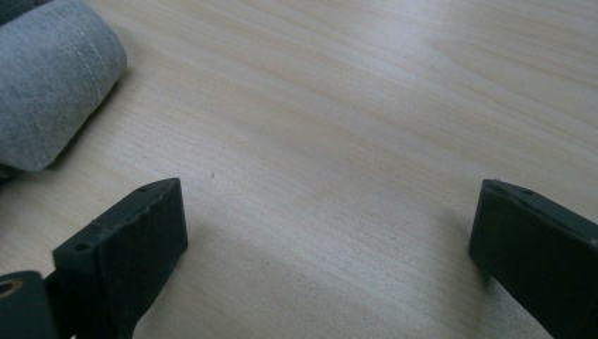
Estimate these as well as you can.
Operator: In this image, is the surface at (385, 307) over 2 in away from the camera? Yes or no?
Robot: Yes
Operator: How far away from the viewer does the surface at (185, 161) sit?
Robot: 0.112 m
